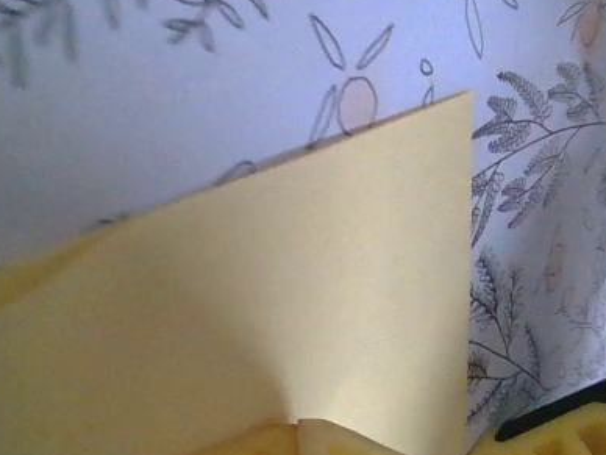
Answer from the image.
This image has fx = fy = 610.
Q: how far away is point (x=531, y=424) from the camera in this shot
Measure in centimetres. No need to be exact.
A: Its depth is about 15 centimetres.
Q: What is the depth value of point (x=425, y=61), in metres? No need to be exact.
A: Roughly 0.10 metres from the viewpoint.
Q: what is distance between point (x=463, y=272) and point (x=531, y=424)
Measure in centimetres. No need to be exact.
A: ~5 centimetres
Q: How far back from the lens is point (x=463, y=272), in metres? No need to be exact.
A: Roughly 0.13 metres.
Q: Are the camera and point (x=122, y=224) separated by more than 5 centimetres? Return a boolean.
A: true
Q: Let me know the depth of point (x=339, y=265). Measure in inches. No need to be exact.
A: About 4 inches from the camera.
